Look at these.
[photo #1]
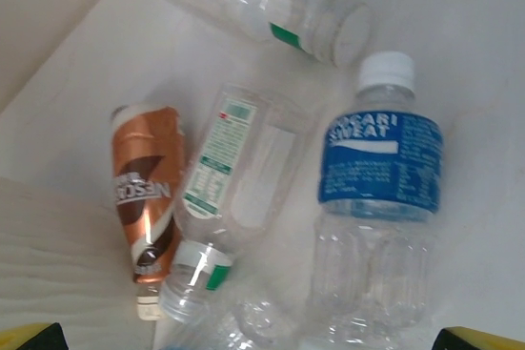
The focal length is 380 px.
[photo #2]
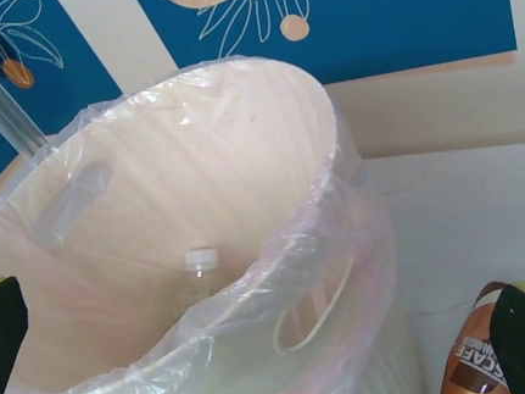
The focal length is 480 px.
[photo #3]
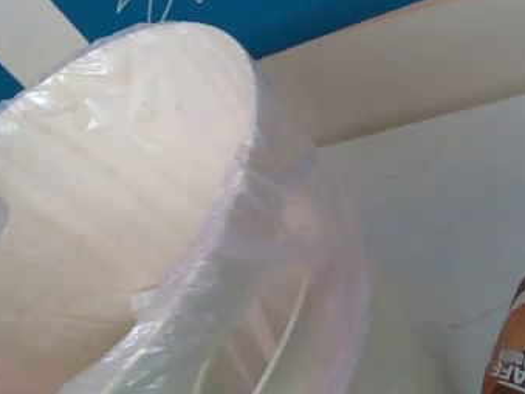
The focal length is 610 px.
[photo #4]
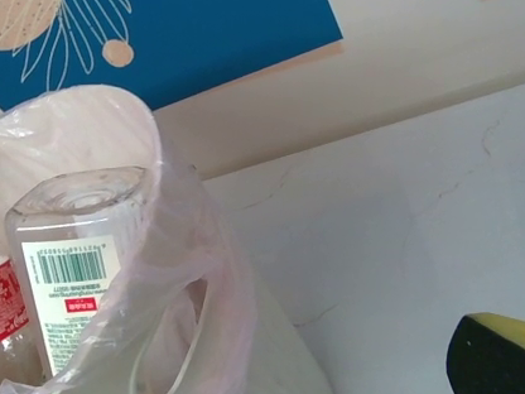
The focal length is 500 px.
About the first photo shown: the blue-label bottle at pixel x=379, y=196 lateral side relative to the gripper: right
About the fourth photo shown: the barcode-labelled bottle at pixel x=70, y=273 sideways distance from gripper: 52 mm to the left
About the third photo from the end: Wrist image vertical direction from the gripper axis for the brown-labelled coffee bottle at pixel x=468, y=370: down
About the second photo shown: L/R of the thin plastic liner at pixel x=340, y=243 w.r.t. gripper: right
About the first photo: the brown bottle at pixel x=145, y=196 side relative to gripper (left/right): left
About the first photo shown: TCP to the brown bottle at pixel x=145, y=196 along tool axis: 180 mm
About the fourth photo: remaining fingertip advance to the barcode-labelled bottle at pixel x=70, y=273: 80 mm
